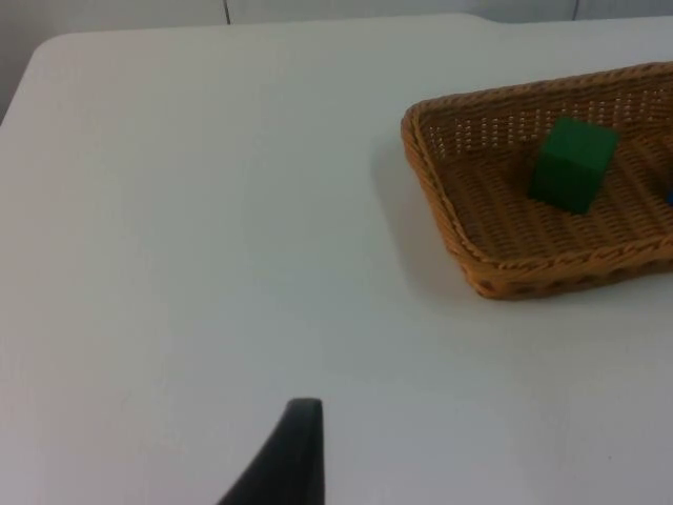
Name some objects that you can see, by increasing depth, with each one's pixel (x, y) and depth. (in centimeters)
1. green cube: [571, 165], 48.9 cm
2. brown wicker basket: [471, 155], 55.9 cm

